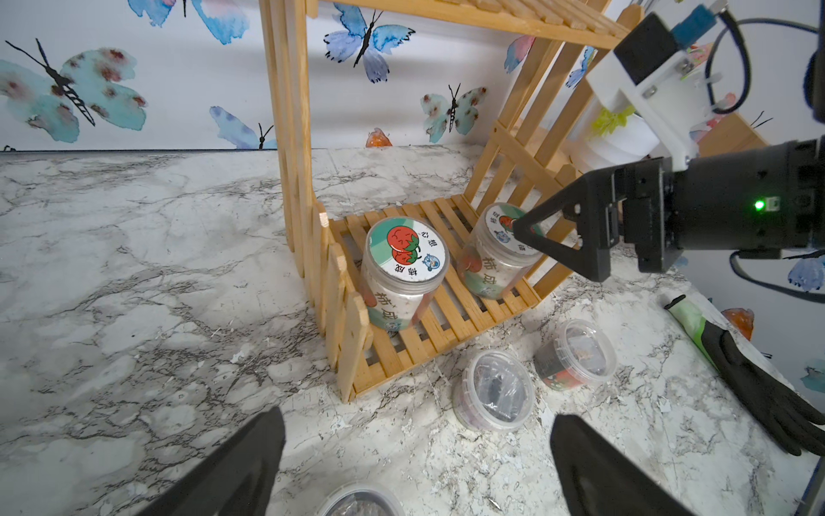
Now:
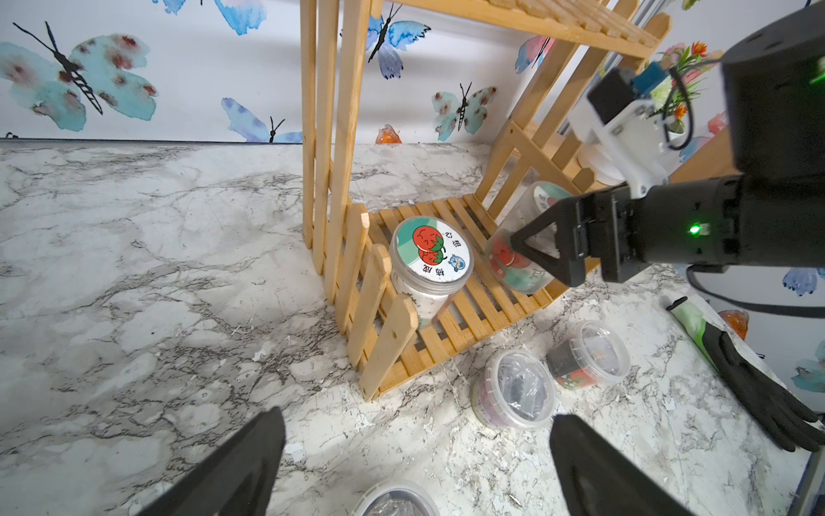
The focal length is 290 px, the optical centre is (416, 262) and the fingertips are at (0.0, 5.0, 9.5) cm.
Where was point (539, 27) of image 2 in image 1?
[493, 22]
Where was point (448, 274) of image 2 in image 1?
[421, 273]
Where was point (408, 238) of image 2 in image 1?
[382, 238]
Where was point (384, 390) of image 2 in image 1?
[361, 391]
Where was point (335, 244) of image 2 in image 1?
[306, 245]
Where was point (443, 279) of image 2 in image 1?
[415, 278]
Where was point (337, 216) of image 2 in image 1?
[306, 217]
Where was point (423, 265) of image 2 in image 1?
[395, 264]
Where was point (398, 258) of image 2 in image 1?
[370, 258]
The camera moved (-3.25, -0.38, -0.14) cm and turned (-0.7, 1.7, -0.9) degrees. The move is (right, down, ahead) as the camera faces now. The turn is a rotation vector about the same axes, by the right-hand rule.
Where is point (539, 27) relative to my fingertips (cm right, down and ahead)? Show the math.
In image 1: (493, 22)
Lens distortion: small
With the camera's turn undone = (493, 22) rotated by (0.7, -1.7, 0.9) degrees = (488, 19)
Parallax in x = 488 - 539 = -51 px
Pixels from centre = 488 - 416 = 72 px
Depth = (focal length * move right - pixels from centre * move ahead) / parallax = (290 * (-3.25) - 72 * (-0.14)) / (-51) = (-942.5 - (-10.08)) / (-51) = -932.42 / (-51) = 18.3 cm
Right of the camera ~ 7.8 cm
Down from the camera ~ -13.9 cm
From the fingertips = (right, down, depth) - fingertips = (7.8, -13.9, 18.3) - (0.0, 5.0, 9.5) = (7.8, -18.9, 8.8) cm
Between the fingers? no
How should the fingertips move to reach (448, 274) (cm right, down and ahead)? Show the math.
In image 1: (421, 273)
Lens distortion: small
With the camera's turn undone = (421, 273) rotated by (0.7, -1.7, 0.9) degrees = (412, 269)
Parallax in x = 412 - 448 = -36 px
Pixels from centre = 412 - 416 = -4 px
Depth = (focal length * move right - pixels from centre * move ahead) / parallax = (290 * (-3.25) - (-4) * (-0.14)) / (-36) = (-942.5 - 0.56) / (-36) = -943.06 / (-36) = 26.2 cm
Right of the camera = (x - centre x) * depth / focal length = (448 - 416) * 26.2 / 290 = 2.9 cm
Down from the camera = (y - centre y) * depth / focal length = (274 - 262) * 26.2 / 290 = 1.1 cm
From the fingertips = (right, down, depth) - fingertips = (2.9, 1.1, 26.2) - (0.0, 5.0, 9.5) = (2.9, -3.9, 16.7) cm
Between the fingers? no
